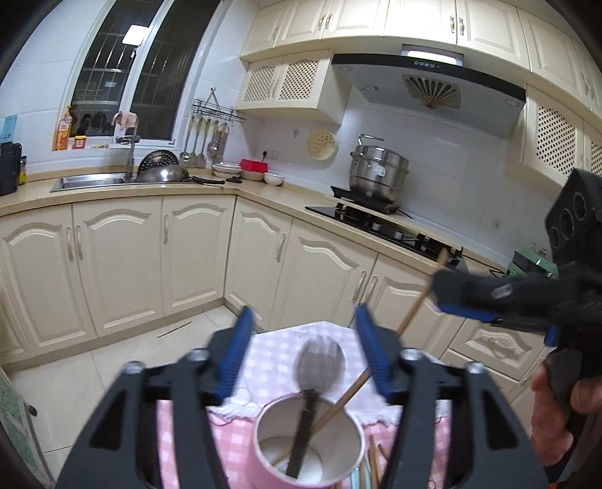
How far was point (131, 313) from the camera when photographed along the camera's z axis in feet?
2.953

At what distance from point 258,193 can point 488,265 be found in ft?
4.384

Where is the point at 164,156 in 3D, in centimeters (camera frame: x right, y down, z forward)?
(-78.0, -53.5, 105.1)

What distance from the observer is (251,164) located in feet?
5.370

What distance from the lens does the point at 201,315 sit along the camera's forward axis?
131.4 centimetres

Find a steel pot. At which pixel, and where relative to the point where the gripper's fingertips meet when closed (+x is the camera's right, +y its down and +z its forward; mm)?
[378,173], offset (337, -386, 831)

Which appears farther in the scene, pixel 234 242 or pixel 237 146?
pixel 237 146

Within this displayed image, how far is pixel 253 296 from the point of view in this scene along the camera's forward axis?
126.1 centimetres

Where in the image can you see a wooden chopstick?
(410, 314)

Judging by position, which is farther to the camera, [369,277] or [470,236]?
[470,236]

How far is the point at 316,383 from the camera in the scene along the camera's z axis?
6.04 inches

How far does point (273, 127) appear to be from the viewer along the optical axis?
1.689 metres

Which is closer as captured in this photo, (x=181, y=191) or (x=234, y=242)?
(x=181, y=191)

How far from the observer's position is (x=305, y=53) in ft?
3.510

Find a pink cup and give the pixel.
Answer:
[308,447]

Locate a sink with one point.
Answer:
[90,181]

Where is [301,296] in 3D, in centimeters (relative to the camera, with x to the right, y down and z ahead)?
(-0.6, 20.7, 105.5)

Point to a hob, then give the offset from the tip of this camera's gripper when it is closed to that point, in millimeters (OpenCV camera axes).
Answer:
(384, 226), offset (332, -139, 776)

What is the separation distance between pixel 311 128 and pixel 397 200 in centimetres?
80.2

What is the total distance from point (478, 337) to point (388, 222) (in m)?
0.591

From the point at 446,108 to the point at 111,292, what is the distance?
6.269 ft

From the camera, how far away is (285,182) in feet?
5.625

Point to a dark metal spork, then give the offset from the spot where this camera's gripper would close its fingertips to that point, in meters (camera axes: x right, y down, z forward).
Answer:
[317,366], offset (0.011, 0.050, 0.025)
